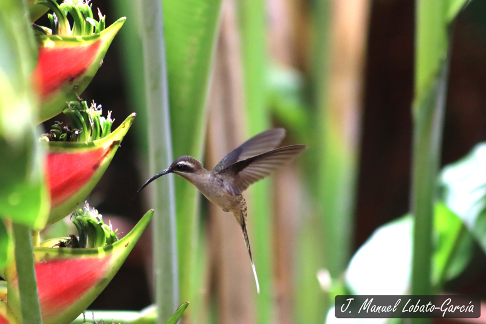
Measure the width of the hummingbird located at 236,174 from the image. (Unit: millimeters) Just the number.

140

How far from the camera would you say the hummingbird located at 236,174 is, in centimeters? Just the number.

68.2

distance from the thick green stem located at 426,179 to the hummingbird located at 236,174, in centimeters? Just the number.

18.5

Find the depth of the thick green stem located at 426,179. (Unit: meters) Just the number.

0.619

